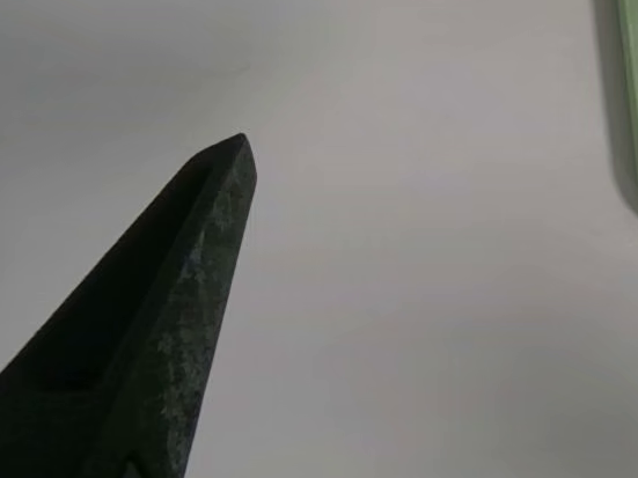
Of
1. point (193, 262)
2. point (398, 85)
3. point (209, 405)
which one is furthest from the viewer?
point (209, 405)

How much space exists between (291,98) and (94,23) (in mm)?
75

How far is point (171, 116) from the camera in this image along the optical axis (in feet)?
0.955

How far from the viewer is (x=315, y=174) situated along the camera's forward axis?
0.957 ft

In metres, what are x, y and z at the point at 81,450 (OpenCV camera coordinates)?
(-0.021, 0.019, 0.075)

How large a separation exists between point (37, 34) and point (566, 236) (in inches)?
8.37

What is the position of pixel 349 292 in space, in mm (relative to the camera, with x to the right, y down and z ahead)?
(13, 20, 298)

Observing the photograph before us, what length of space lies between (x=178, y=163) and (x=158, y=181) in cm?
1.0

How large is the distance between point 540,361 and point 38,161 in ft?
0.676

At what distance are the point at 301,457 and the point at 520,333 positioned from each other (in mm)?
100

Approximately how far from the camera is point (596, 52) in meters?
0.279

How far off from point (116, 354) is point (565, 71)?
0.242 m

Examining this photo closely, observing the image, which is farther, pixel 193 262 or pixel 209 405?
pixel 209 405

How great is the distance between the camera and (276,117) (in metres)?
0.289

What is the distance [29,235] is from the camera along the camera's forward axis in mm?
300

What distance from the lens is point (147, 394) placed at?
0.286ft

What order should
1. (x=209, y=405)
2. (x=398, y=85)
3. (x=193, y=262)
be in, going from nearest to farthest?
(x=193, y=262) → (x=398, y=85) → (x=209, y=405)

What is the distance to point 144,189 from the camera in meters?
0.296

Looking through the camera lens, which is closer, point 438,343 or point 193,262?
point 193,262

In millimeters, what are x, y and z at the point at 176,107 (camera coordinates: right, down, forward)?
(-51, -50, 291)

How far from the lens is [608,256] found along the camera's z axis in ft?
0.954

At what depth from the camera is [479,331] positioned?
29.8cm
